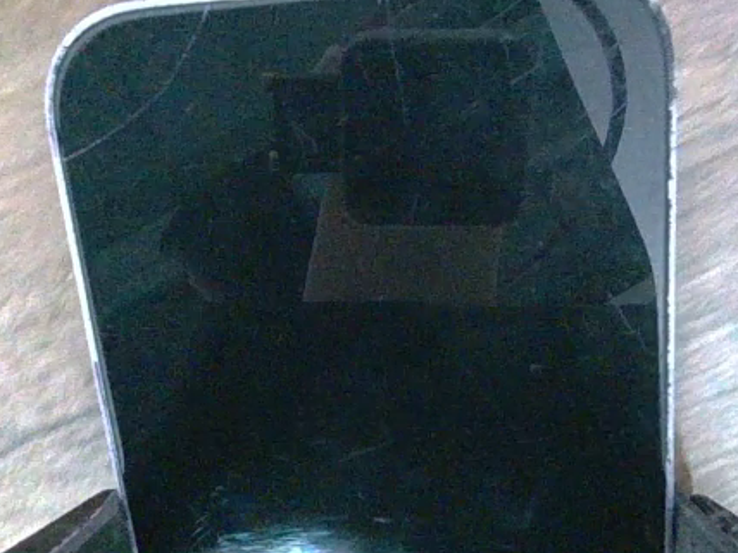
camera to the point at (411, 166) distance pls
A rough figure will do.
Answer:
Approximately 8cm.
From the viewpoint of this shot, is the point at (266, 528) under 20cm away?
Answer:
Yes.
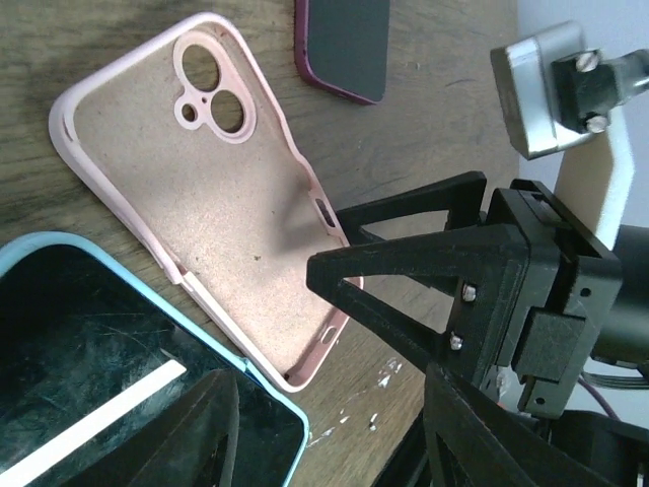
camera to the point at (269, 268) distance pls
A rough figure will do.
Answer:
Approximately 18cm.
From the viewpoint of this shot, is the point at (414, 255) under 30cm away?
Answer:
Yes.
